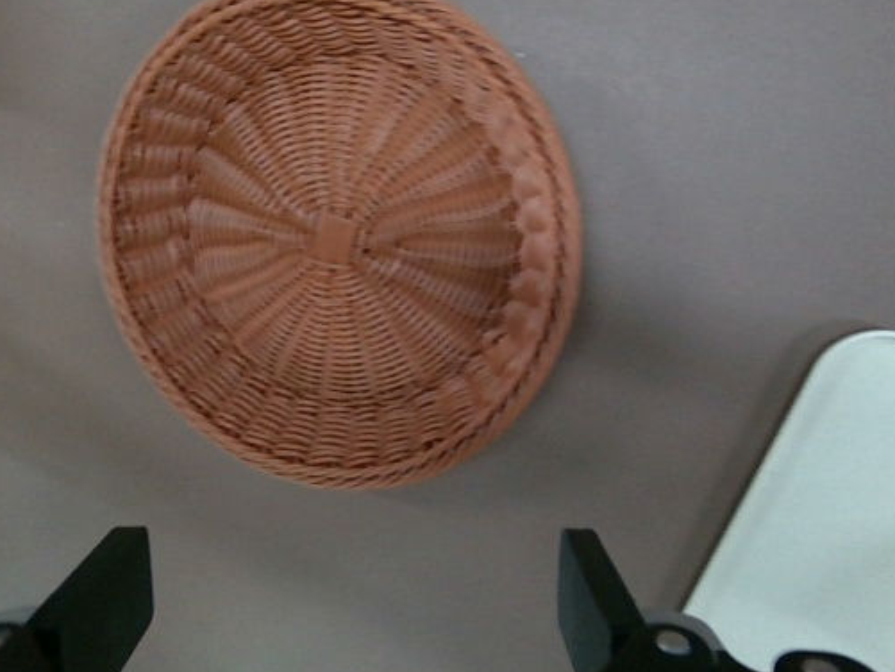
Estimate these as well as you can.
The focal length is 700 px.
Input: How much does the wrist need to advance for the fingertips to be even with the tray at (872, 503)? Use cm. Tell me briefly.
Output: Roughly 21.5 centimeters.
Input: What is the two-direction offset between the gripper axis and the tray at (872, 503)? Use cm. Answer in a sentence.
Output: It's 27.6 centimeters to the right and 9.2 centimeters down.
